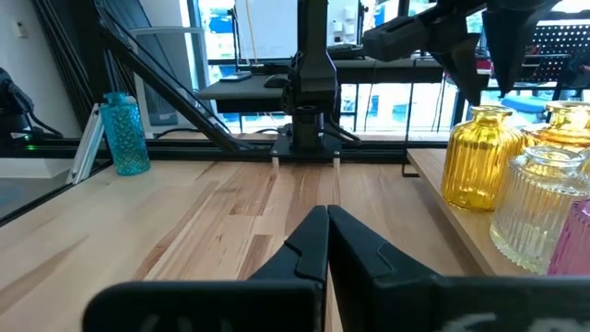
I'd like to know which is nearer the camera: pixel <475, 202> or pixel <36, 82>. pixel <475, 202>
Checking: how far is pixel <389, 30> from my camera right now (m)? roughly 0.238 m
Is pixel <324, 162> or pixel <391, 254> the nearer one? pixel <391, 254>
Is pixel <78, 114> more than 2 m from where the picture was taken? Reply YES or NO. YES
What's the depth to pixel <477, 95> (m)? roughly 0.263 m
how far pixel <477, 95> from pixel <78, 114>
Use m. roughly 3.289 m
So how far is pixel <324, 162> from pixel <391, 254> (m)? roughly 0.470 m
